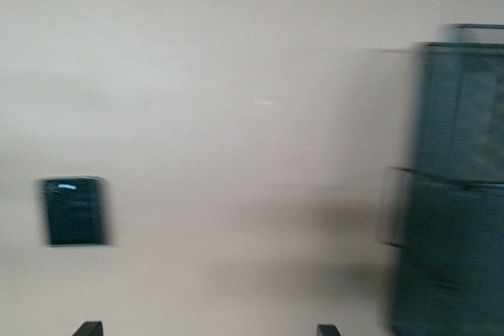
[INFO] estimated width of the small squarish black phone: 8 centimetres.
